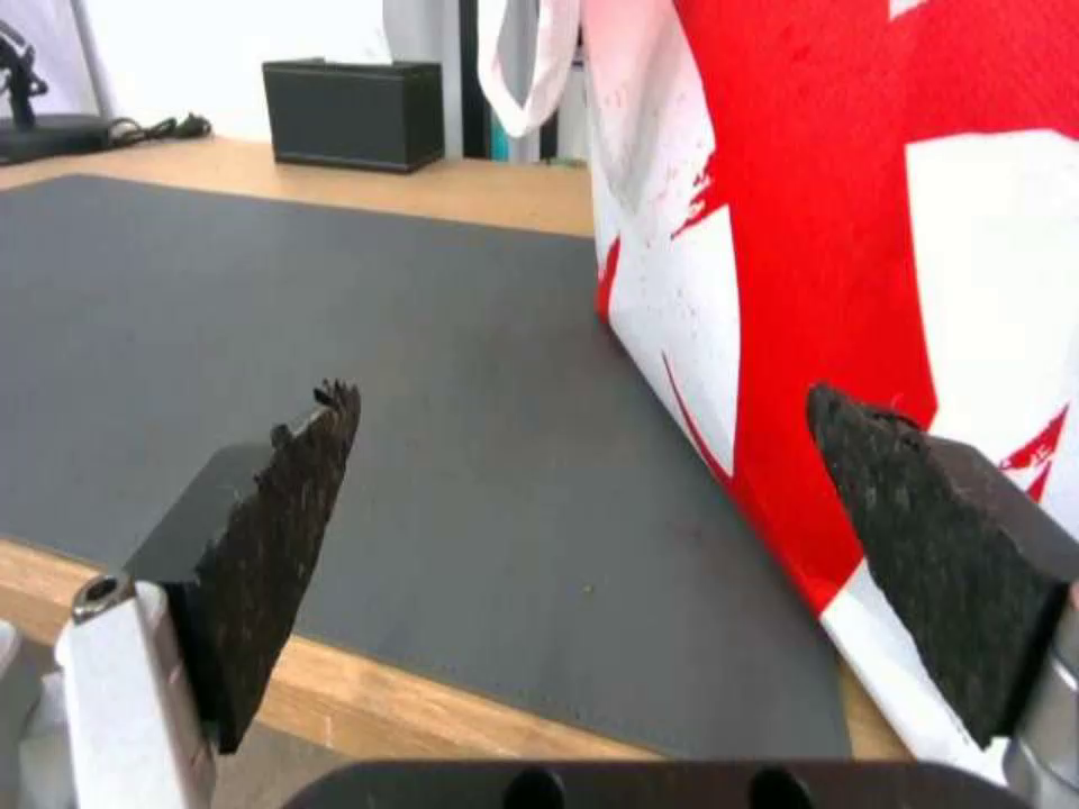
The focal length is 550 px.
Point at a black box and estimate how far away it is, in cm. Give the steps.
Position in the image: (361, 116)
Endpoints: (268, 112), (441, 118)
Apparent span = sqrt((441 - 268)^2 + (118 - 112)^2) = 173 px
Physical span: about 22.8 cm
Depth = focal length * physical span / apparent span = 550 * 22.8 / 173 = 72.5 cm
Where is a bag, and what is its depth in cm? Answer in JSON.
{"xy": [837, 183], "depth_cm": 15.6}
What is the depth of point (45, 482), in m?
0.261
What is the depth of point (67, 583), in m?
0.220
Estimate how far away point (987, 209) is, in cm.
12.8
